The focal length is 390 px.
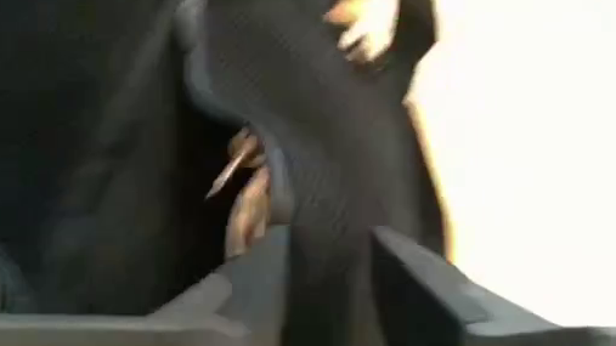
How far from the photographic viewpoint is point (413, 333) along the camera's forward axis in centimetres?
6.7

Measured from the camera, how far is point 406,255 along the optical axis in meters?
0.082

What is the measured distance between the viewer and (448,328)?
0.188 feet

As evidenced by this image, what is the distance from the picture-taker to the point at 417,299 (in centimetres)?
6.6

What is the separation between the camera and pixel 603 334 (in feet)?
0.116

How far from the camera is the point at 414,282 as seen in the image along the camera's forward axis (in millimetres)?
71

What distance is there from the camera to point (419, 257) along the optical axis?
0.083m

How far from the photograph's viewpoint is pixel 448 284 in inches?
2.74

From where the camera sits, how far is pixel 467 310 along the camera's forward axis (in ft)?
0.203
